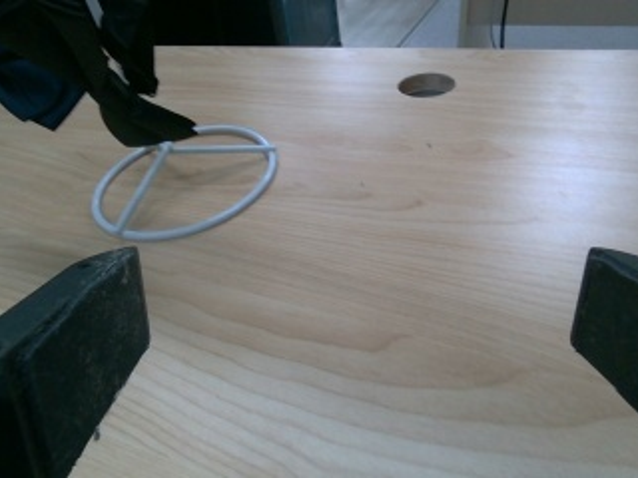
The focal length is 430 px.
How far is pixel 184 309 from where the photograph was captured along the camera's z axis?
0.751 ft

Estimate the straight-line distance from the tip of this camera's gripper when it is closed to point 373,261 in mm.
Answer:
123

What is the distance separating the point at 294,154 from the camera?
32.5 centimetres

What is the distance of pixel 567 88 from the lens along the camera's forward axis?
0.337m

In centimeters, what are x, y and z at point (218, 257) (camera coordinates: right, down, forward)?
(-5.9, 1.1, 25.5)

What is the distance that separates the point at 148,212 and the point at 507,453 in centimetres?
25.3

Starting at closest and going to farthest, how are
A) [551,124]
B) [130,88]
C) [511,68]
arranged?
[130,88] < [551,124] < [511,68]

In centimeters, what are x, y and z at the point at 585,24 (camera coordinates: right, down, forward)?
(76.1, -61.3, 121.9)

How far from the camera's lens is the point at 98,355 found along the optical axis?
0.073m

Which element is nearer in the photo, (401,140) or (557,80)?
(401,140)

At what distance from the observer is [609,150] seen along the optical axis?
0.897ft

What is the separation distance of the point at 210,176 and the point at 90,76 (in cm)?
12.0

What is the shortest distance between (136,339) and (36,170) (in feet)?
1.171

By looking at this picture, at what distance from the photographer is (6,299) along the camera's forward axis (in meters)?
0.256

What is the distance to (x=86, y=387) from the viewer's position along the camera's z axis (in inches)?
2.74

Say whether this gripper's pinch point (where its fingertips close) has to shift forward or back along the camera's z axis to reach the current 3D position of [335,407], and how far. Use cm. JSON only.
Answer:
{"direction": "forward", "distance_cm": 6.6}

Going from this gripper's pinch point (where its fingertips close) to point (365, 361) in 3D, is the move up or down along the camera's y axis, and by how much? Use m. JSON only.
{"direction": "down", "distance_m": 0.048}

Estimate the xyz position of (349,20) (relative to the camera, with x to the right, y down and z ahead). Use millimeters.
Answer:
(186, -1308, 2584)

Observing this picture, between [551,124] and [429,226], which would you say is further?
[551,124]

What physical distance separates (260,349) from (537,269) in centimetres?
14.1

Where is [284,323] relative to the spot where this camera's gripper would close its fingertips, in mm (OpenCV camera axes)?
(-27, 35, 101)

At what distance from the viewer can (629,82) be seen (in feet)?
1.084

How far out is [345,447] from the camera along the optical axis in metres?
0.166

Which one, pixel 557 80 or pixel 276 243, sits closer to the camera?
pixel 276 243

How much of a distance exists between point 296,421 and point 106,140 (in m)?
0.326

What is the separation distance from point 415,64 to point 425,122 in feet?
0.375

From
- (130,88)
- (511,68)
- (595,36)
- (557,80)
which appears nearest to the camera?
(130,88)
